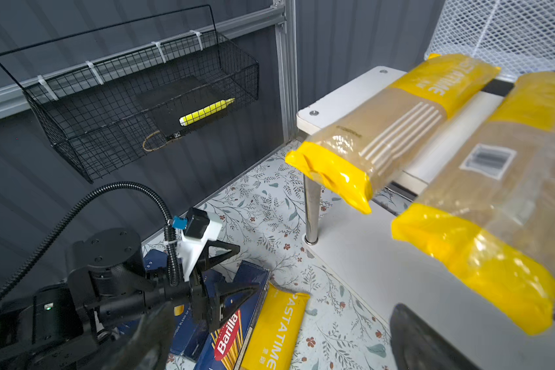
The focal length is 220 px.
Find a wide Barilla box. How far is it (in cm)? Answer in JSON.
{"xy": [189, 332], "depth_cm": 38.1}
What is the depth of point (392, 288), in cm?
40.6
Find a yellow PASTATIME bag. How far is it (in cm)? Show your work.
Location: (265, 364)
Edge pixels: (251, 336), (293, 349)
Apparent span = sqrt((293 - 251)^2 + (349 - 336)^2) = 44 px
Actual span: about 8.1 cm
Depth = focal length * actual span / apparent span = 220 * 8.1 / 44 = 40.5 cm
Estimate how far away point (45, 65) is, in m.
0.367
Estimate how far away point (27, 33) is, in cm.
34.1
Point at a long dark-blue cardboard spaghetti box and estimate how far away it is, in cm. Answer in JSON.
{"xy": [213, 369], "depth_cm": 37.3}
